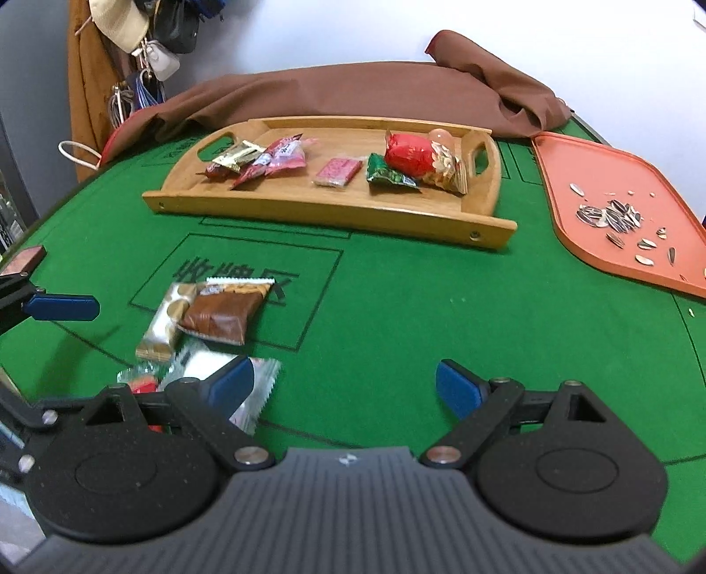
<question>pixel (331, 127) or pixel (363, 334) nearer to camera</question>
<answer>pixel (363, 334)</answer>
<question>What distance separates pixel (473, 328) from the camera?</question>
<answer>0.194m</answer>
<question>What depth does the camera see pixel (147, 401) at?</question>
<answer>0.080m</answer>
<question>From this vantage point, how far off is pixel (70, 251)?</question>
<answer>0.302m</answer>
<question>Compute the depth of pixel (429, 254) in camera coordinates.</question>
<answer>0.247m</answer>
